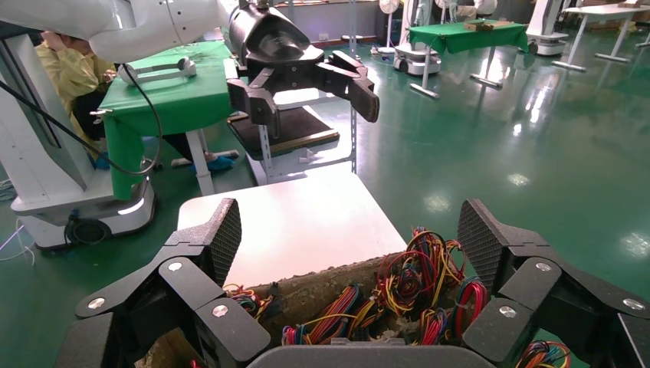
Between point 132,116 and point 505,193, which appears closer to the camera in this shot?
point 132,116

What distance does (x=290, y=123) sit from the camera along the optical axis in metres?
2.042

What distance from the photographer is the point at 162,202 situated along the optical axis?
6.464ft

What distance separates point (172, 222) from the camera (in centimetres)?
181.2

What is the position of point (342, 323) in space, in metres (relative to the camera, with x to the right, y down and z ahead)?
(0.019, 0.168, 0.414)

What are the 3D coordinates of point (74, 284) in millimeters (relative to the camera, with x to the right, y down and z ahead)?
(-1126, 430, 1476)

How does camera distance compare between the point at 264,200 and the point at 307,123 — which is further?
the point at 307,123

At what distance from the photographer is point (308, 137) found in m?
1.876

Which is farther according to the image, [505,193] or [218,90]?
[505,193]

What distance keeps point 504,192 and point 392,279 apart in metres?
1.810

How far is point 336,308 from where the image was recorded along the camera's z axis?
0.413 metres

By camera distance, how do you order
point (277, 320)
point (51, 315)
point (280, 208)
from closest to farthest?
point (277, 320)
point (280, 208)
point (51, 315)

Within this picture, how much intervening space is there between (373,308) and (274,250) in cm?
44.4

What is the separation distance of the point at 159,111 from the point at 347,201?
0.750 m

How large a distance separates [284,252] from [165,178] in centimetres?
169.6

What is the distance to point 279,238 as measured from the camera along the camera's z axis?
0.860 metres

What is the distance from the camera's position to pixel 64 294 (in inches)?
56.25

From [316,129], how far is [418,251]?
5.312ft

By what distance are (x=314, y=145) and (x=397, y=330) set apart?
1.571m

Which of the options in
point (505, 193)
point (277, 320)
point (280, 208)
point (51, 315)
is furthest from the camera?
point (505, 193)

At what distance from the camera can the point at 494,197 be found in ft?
6.262

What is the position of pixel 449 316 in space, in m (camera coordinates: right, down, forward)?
(0.143, 0.150, 0.389)

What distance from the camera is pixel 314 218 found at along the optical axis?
93.0 centimetres
